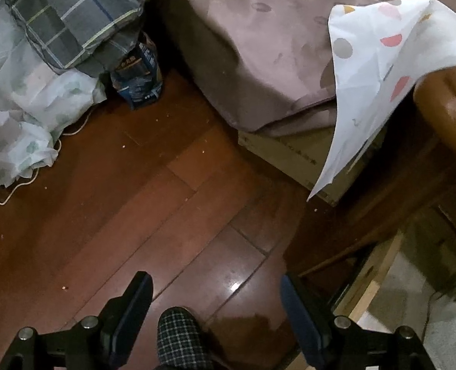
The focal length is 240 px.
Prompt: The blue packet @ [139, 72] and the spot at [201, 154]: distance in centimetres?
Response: 33.2

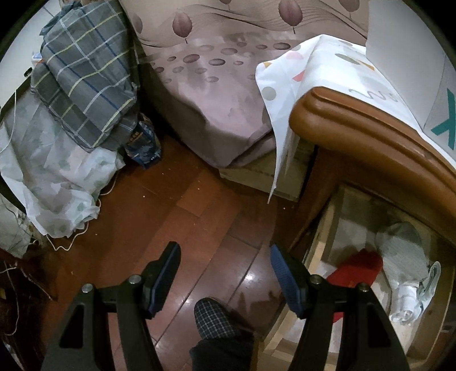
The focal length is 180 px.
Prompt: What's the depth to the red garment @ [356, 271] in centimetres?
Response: 17.5

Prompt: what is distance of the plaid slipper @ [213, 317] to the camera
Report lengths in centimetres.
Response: 38.2

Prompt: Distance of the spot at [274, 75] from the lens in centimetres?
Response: 30.8

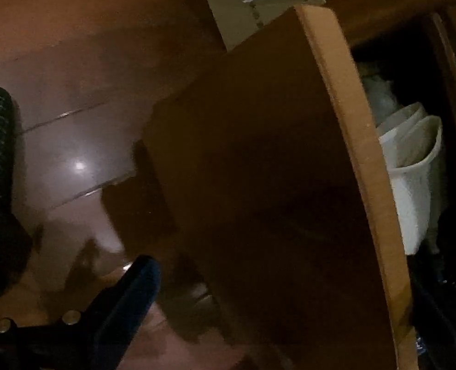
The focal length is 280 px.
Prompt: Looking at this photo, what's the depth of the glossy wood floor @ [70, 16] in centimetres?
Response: 36.1

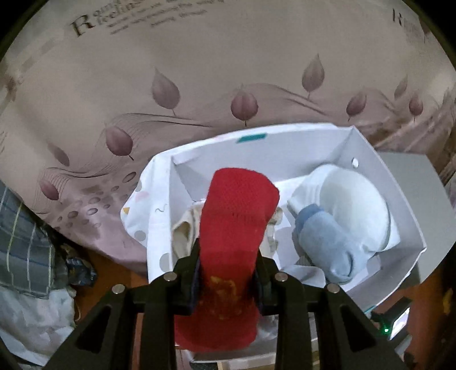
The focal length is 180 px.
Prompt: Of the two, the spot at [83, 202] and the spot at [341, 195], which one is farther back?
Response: spot at [83, 202]

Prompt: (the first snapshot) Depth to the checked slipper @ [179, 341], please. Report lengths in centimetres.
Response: 36.1

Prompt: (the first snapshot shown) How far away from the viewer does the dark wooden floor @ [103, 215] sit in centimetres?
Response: 57.4

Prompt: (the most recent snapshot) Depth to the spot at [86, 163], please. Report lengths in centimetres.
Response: 31.8

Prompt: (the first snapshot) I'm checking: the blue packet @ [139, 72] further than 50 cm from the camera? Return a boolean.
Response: true

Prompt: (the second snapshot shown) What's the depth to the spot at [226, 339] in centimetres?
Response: 31.6

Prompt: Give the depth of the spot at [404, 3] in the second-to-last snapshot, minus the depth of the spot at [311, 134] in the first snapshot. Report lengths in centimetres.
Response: -31.6

